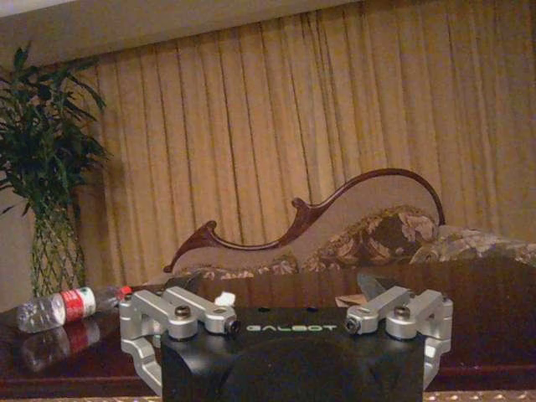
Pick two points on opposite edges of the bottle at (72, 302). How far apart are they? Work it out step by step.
True span ≈ 6.3 cm
Opposite edges: (69, 289), (77, 320)
Apparent span = √((77 - 69)² + (320 - 289)²) = 32 px
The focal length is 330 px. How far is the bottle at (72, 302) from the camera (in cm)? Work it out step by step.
Distance = focal length · true span / apparent span = 330 · 6.3 / 32 = 65.0 cm
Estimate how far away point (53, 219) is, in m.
2.07
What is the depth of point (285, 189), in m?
2.53
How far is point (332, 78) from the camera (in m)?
2.45
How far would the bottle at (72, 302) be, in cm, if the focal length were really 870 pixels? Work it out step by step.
Distance = focal length · true span / apparent span = 870 · 6.3 / 32 = 171.3 cm
